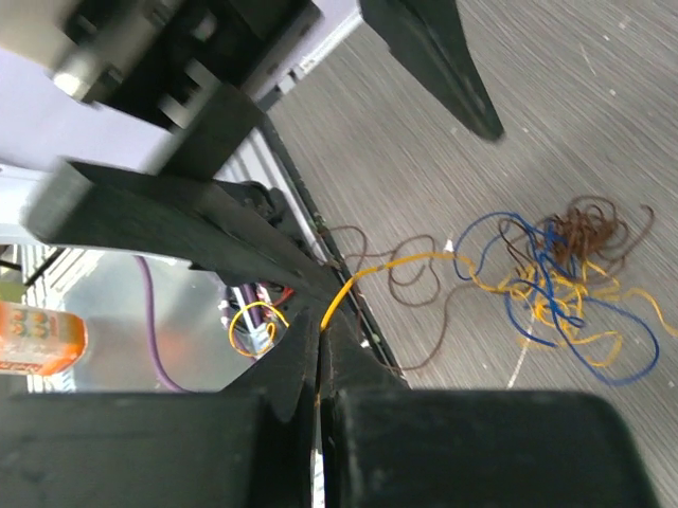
Relative to the camera, point column 378, row 308 sits at a depth of 46 centimetres.
From the lens, point column 568, row 453 is about 3 centimetres away.
The depth at point column 392, row 182 is 49 centimetres.
Of point column 382, row 347 and point column 70, row 438, the one nearer the lens is point column 70, row 438.
The camera is separated from point column 42, row 293 by 82 centimetres.
Point column 301, row 336 lies at roughly 11 centimetres from the camera.
The straight-line distance between point column 42, row 293 and point column 568, row 453 is 97 centimetres.
